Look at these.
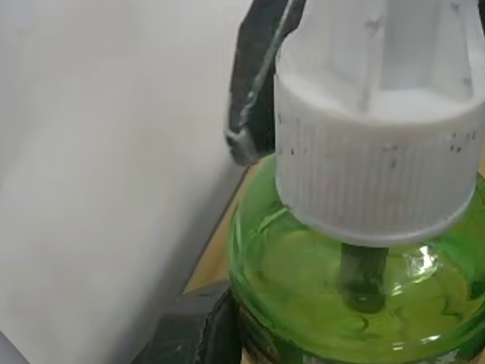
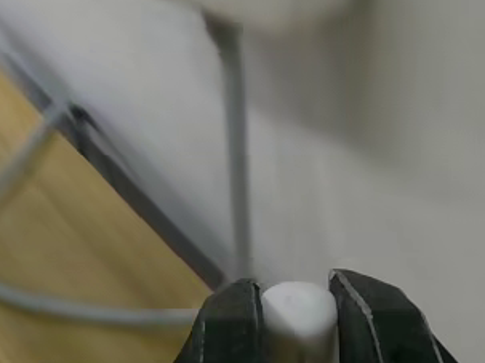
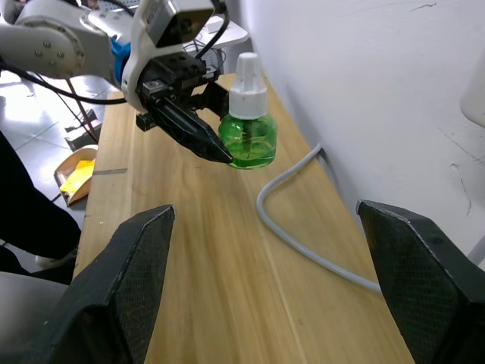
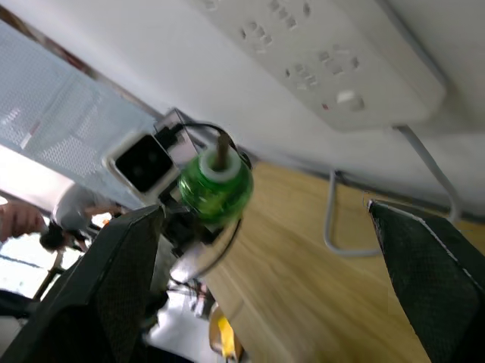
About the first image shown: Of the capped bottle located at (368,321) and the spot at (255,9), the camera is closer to the capped bottle located at (368,321).
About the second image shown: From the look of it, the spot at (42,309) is 12.2 in from the camera.
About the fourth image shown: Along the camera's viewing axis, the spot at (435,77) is 6.5 in out.
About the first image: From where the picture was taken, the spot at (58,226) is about 9.3 in away.
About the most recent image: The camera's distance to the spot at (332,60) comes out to 7.0 in.
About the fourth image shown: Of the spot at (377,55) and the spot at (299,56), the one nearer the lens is the spot at (377,55).
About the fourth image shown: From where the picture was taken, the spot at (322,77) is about 7.8 in away.
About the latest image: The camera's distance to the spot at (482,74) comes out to 6.3 in.
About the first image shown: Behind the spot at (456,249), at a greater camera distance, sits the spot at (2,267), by 5.3 in.
